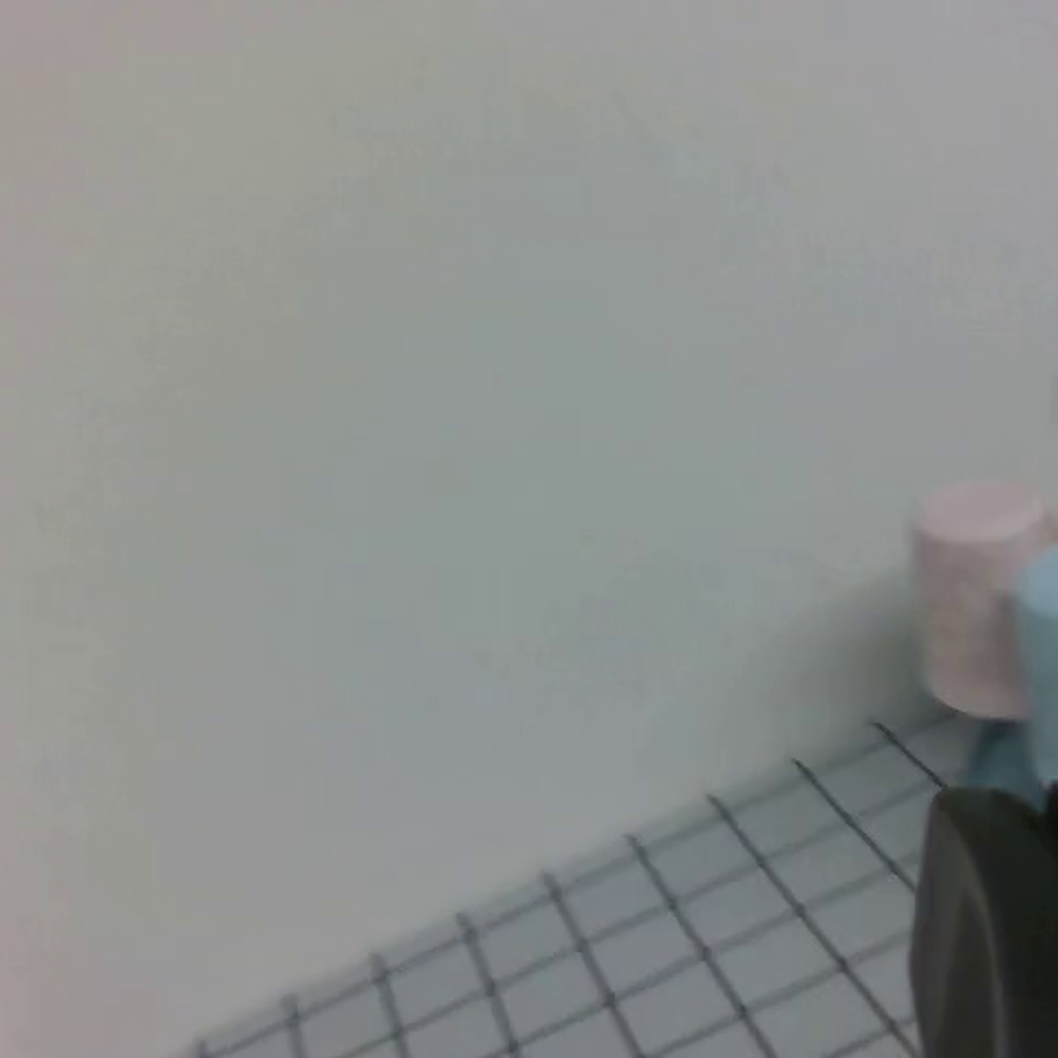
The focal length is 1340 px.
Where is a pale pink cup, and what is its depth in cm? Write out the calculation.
Pixel: (977, 530)
Edge pixels: (951, 706), (998, 481)
Size in the image = √((998 - 951)² + (706 - 481)²) = 230 px
Actual size ≈ 10.4 cm
Depth = focal length · actual size / size in the image = 1340 · 10.4 / 230 = 60.6 cm
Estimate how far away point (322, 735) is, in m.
0.653
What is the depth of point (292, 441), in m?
0.601
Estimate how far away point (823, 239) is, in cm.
64.0
